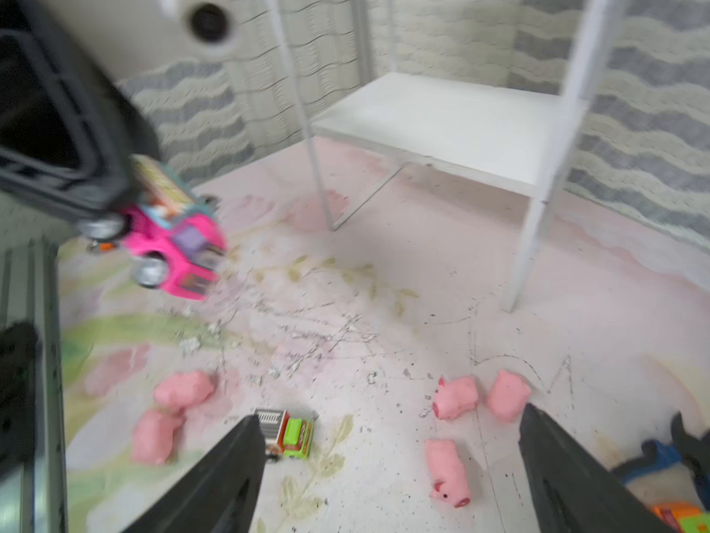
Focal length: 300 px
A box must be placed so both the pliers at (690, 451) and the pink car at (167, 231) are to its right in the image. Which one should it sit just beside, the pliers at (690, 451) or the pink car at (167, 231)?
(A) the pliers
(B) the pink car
(B)
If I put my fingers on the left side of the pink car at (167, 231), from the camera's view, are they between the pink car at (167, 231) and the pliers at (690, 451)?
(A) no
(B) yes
(A)
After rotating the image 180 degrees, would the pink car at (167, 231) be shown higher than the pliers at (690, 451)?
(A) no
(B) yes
(A)
